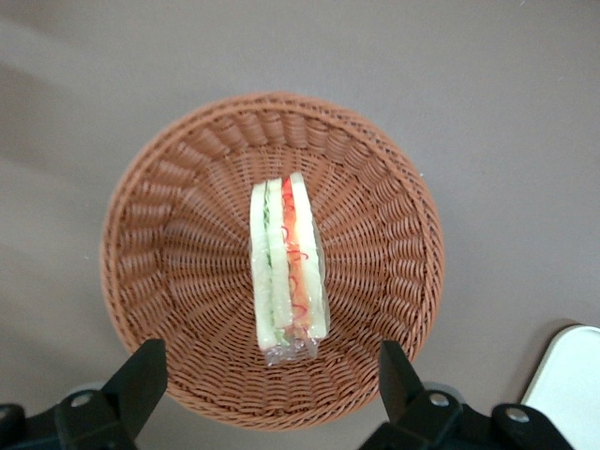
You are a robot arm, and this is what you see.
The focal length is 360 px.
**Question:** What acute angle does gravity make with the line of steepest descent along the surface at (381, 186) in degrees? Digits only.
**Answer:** 24

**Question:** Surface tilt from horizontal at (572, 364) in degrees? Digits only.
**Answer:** 0

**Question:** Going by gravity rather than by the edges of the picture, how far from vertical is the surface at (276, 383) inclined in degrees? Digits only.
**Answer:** 35

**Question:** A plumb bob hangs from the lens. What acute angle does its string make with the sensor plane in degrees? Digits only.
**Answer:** 85

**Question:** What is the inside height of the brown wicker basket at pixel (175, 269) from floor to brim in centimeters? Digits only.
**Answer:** 4.7

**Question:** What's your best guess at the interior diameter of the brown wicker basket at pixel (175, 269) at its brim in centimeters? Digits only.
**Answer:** 27.3

